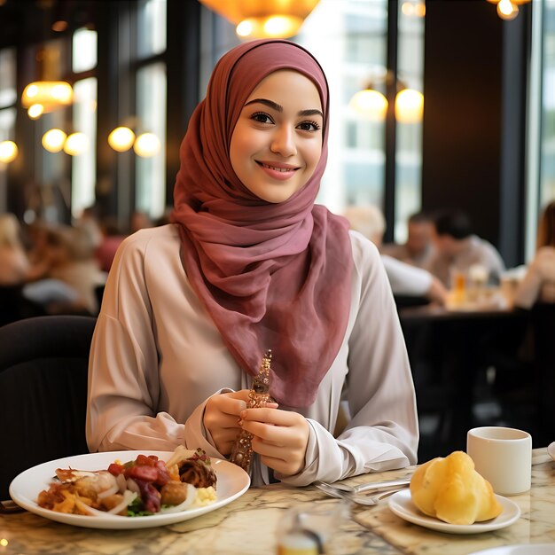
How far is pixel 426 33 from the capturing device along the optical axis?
6.89 metres

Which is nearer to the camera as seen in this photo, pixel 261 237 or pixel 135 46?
pixel 261 237

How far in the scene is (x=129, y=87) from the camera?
10594mm

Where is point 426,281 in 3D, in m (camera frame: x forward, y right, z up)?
(4.52, 0.82, -0.02)

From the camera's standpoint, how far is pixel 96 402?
1.47 metres

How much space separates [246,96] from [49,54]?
656 cm

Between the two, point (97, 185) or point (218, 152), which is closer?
point (218, 152)

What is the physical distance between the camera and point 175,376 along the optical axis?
1483 millimetres

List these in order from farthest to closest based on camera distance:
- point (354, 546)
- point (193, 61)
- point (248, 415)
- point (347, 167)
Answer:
point (193, 61) > point (347, 167) > point (248, 415) > point (354, 546)

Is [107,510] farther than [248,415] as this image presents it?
No

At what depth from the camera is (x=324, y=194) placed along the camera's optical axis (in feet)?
25.6

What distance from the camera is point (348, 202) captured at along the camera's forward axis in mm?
7691

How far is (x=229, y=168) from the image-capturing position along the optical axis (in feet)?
5.11

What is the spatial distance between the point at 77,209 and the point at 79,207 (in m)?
0.04

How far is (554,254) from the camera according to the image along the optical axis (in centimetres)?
450

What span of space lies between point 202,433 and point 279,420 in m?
0.15

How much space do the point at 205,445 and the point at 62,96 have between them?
6.35m

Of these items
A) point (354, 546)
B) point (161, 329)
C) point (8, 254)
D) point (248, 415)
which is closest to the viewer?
point (354, 546)

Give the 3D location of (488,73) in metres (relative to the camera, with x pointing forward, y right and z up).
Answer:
(6.43, 1.64, 1.59)

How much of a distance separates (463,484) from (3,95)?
516 inches

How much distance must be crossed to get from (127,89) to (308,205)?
9.49m

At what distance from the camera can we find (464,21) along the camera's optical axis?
21.7ft

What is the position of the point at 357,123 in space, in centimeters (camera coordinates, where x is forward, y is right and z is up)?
(759, 74, 141)
